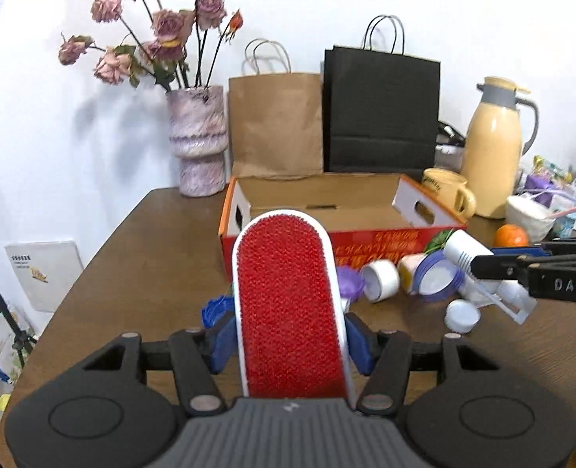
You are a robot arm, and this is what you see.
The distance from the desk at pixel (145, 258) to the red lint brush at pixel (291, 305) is 36.4 cm.
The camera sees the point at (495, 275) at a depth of 17.5 cm.
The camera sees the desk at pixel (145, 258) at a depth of 41.3 cm.
